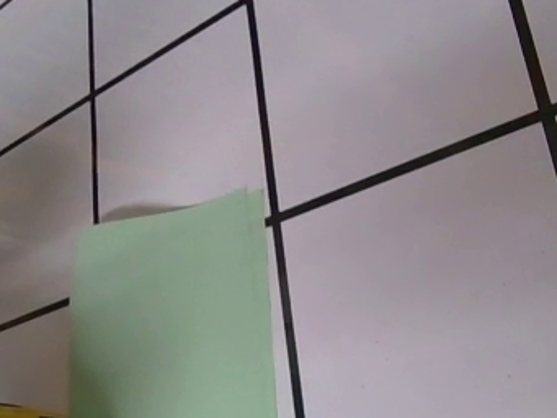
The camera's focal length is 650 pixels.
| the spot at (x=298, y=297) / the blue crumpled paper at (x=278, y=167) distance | no blue crumpled paper in this image |
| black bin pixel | no black bin in view |
